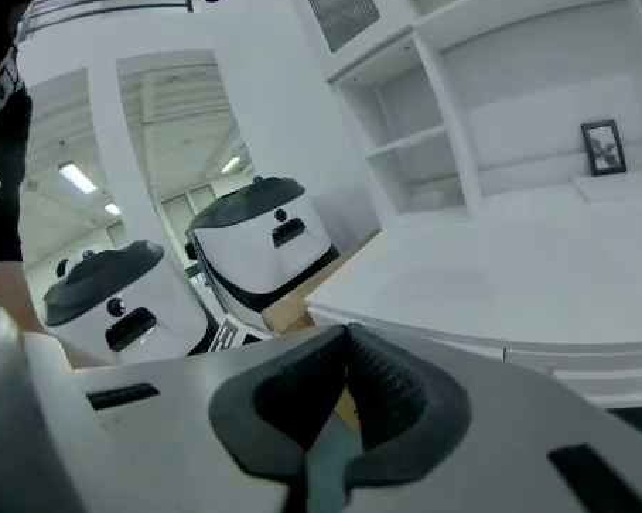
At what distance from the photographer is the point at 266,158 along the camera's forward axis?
143.7cm

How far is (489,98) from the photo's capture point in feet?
1.419

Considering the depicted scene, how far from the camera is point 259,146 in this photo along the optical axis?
1.427 m

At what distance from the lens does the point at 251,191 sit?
0.843 meters

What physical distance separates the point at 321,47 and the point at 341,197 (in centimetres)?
73.4

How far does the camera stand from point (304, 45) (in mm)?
745

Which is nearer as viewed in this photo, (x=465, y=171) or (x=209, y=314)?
(x=465, y=171)

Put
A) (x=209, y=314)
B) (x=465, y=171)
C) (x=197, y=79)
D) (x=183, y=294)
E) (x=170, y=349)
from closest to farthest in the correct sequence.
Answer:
1. (x=465, y=171)
2. (x=170, y=349)
3. (x=183, y=294)
4. (x=209, y=314)
5. (x=197, y=79)

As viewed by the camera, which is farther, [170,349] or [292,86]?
[292,86]

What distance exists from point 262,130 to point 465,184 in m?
1.367

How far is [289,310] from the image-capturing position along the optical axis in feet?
2.238

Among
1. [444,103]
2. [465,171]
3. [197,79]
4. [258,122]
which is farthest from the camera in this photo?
[197,79]

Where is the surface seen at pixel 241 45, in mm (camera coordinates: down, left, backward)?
(-1440, 622, -1036)

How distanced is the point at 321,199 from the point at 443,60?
93.6 cm

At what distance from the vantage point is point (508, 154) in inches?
19.22

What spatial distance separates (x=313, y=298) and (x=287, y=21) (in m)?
1.336

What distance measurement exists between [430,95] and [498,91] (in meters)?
0.233

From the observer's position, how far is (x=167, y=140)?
107.95 inches

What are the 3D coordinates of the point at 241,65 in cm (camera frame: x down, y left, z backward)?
(-133.8, 62.7, -114.0)

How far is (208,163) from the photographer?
13.339 ft

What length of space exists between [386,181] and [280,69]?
3.122 feet

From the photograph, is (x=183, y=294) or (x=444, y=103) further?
(x=183, y=294)

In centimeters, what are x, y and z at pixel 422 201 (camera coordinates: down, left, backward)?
(-21.2, -40.2, -76.9)
